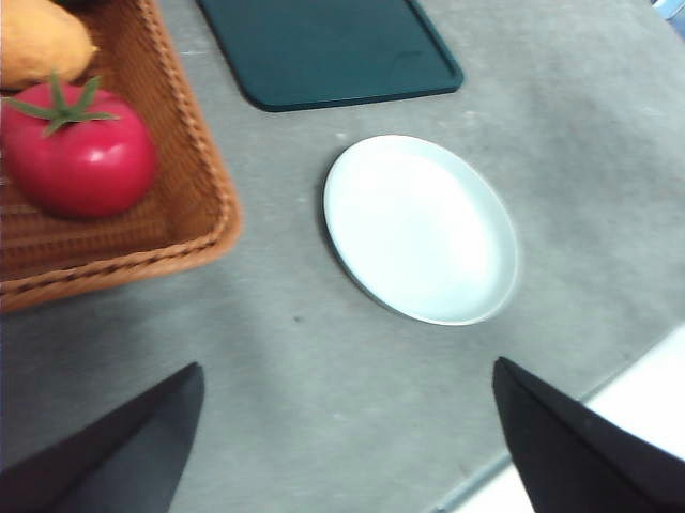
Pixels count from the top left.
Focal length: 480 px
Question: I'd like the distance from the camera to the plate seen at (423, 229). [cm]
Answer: 43.5 centimeters

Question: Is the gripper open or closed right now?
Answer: It's open.

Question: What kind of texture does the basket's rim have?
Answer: A woven, braided texture.

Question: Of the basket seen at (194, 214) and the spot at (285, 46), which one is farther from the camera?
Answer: The spot at (285, 46)

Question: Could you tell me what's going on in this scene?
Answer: A gripper is looking down at a grey surface with a pale, empty round plate on it. To the left is a brown basket holding a red tomato and a yellowish-tan item that is partly cut off. A dark green, flat rectangular item with rounded corners sits at the top.

